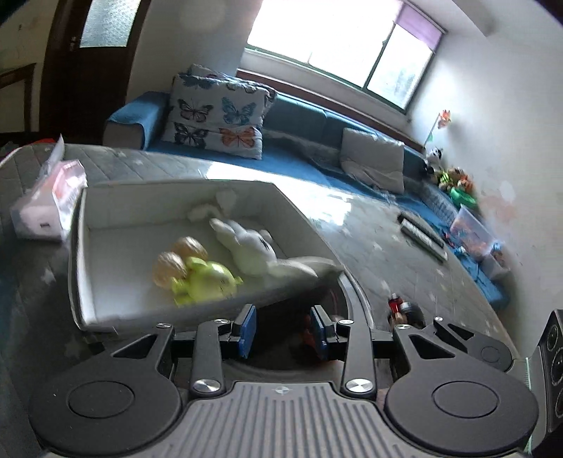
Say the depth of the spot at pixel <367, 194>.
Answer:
~1.69 m
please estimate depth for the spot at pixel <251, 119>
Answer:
~1.44 m
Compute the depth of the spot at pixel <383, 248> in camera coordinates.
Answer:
~0.52 m
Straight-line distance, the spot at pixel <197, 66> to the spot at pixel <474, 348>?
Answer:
~1.80 m
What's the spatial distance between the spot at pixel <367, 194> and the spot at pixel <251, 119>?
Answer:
~0.90 m
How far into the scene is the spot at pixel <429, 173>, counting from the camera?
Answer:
~2.13 m
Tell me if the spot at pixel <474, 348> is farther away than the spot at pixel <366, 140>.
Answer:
no
